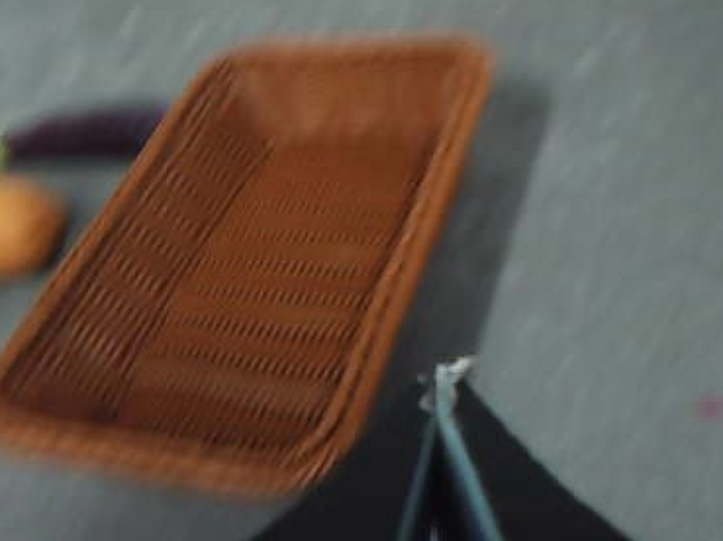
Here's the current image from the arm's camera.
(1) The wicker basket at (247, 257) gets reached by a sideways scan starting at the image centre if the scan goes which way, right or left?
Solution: Left
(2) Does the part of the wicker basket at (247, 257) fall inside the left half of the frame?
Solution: Yes
